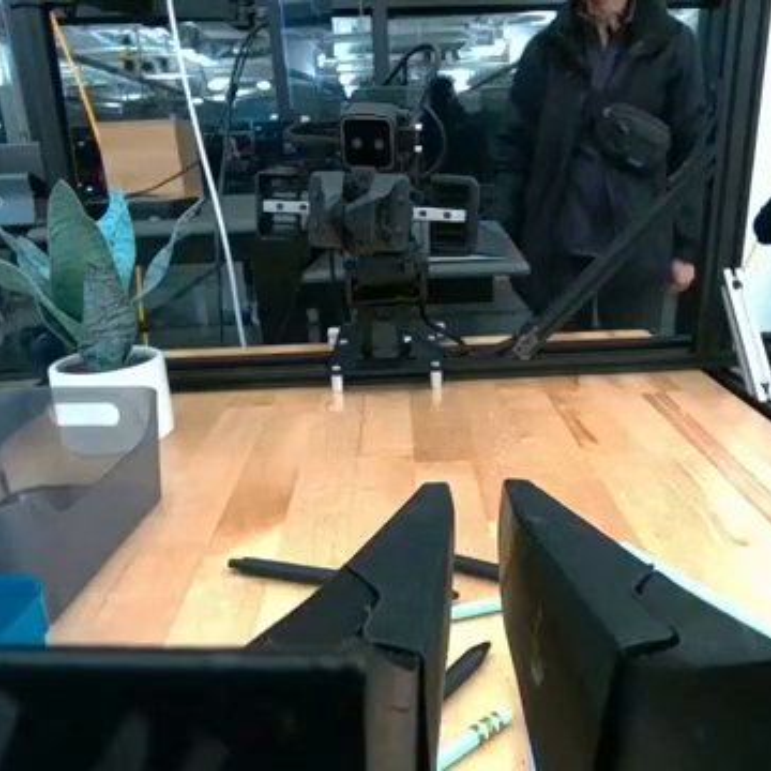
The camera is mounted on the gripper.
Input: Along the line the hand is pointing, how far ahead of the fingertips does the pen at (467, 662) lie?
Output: That'd be 18cm.
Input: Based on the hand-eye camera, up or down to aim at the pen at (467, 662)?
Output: Should be down.
